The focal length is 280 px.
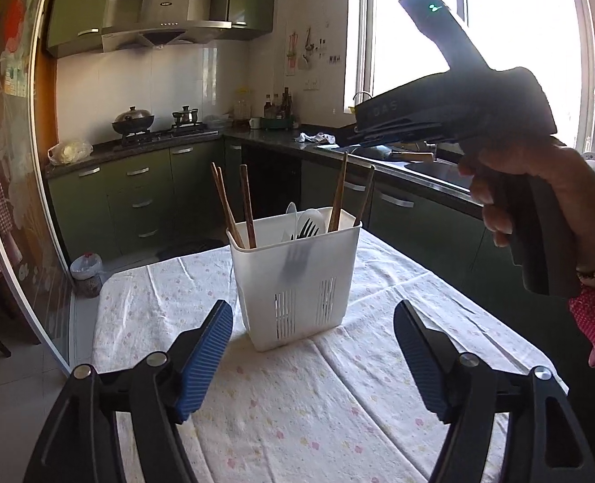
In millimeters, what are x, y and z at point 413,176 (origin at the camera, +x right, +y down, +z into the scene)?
(373, -210, 822)

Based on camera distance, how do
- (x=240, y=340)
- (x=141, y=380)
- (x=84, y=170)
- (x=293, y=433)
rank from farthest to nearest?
(x=84, y=170) > (x=240, y=340) > (x=293, y=433) > (x=141, y=380)

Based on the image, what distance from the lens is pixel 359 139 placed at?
0.17 meters

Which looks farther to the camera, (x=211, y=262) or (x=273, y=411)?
(x=211, y=262)

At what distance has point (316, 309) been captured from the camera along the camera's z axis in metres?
0.34

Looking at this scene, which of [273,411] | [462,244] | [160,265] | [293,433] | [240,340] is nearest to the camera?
[293,433]

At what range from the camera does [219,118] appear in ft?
7.13

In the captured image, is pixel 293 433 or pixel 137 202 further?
pixel 137 202

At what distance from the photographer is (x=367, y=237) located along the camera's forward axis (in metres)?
0.62

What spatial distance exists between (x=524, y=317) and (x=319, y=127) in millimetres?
1660

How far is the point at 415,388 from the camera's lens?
28.0cm

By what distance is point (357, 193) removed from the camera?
972mm

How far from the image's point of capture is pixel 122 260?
1.69 m

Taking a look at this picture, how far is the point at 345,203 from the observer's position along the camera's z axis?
1.03 metres

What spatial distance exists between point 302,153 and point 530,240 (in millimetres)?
1116

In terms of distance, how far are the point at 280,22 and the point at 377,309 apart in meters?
2.31

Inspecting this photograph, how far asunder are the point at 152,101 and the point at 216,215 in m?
1.12

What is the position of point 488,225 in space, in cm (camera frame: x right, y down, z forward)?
(12.3, -1.0, 14.7)

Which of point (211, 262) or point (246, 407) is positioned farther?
point (211, 262)

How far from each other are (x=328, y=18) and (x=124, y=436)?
84.88 inches

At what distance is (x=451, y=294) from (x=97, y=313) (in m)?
0.62

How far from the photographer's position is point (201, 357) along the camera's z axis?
0.300ft

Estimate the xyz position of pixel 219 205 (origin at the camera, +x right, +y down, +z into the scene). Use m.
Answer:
(-0.600, -0.273, 2.040)
